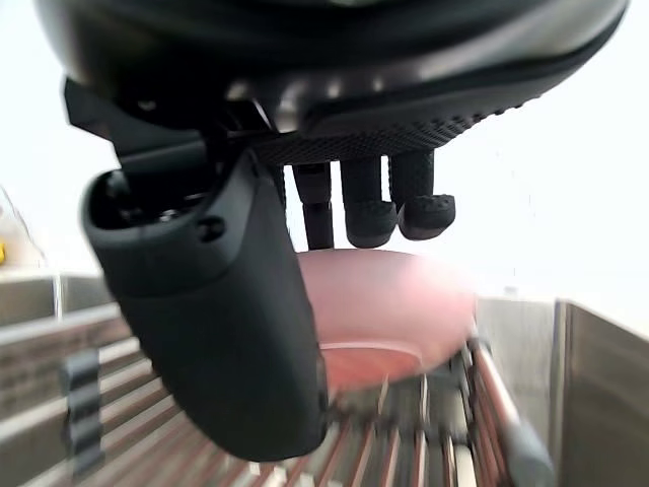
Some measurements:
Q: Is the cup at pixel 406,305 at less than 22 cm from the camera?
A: Yes
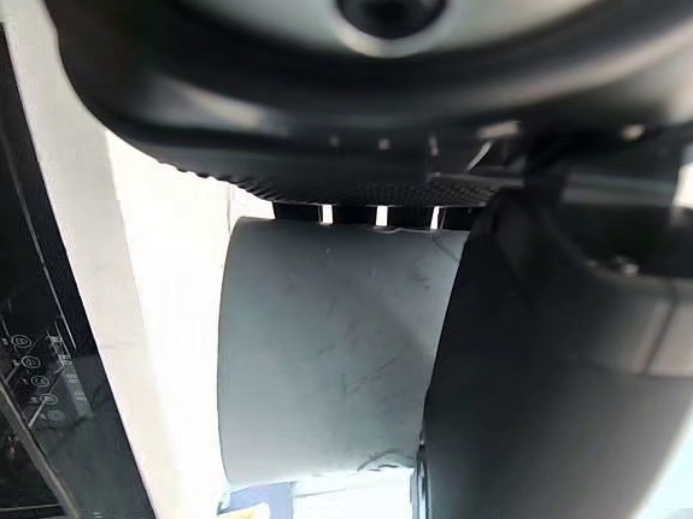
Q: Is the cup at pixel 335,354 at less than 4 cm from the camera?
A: No
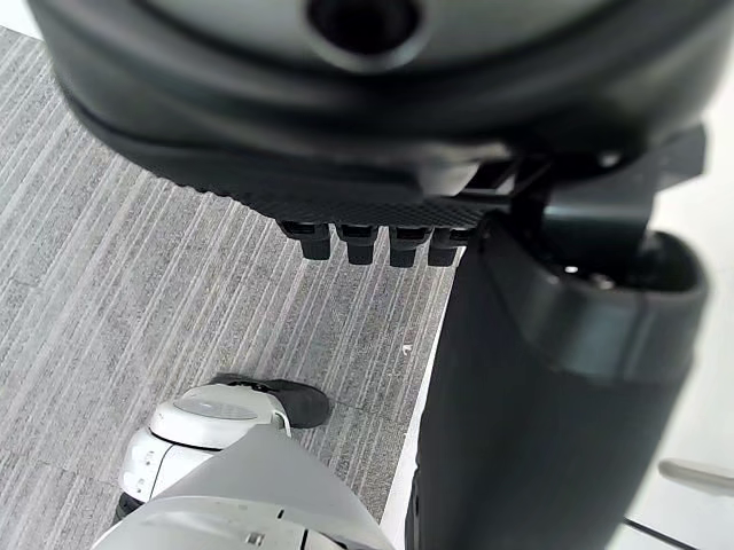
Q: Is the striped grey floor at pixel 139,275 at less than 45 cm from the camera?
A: No
